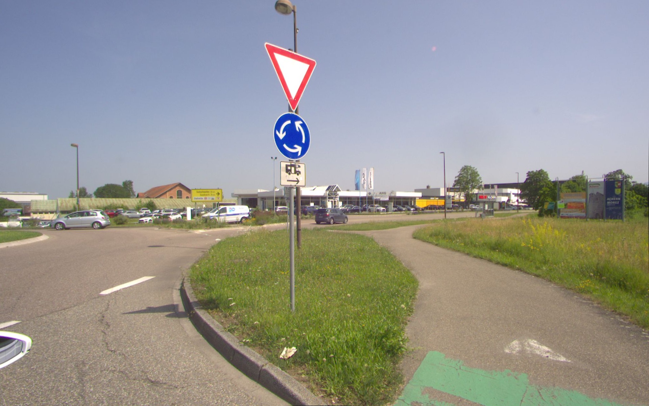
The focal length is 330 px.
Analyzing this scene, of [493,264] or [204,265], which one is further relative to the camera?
[493,264]

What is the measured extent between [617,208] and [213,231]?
122ft

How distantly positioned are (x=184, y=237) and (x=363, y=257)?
456 inches

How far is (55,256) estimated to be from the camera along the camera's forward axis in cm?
982

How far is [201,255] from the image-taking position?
9.79 m

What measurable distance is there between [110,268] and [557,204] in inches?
1837

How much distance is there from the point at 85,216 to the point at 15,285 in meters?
26.1

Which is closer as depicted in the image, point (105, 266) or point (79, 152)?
point (105, 266)

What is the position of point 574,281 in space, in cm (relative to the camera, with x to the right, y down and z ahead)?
(499, 139, 664)

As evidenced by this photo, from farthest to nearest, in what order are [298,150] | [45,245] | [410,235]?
[410,235] → [45,245] → [298,150]

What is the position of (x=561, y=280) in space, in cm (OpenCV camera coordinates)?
(489, 141, 685)

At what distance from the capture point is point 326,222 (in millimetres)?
32221

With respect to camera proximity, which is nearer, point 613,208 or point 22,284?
point 22,284

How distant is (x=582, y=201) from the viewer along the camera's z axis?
1350 inches

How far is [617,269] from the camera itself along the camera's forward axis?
21.1ft

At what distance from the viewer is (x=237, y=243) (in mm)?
12602

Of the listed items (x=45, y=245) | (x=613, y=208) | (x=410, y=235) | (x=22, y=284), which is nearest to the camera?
(x=22, y=284)

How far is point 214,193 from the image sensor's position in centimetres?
2628

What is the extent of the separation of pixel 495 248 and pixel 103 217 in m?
30.3

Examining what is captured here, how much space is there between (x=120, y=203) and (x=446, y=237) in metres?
83.5

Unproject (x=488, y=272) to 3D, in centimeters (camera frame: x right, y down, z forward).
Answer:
(395, 147, 800)

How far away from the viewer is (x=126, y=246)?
12824 mm

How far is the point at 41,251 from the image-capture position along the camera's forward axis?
35.5ft
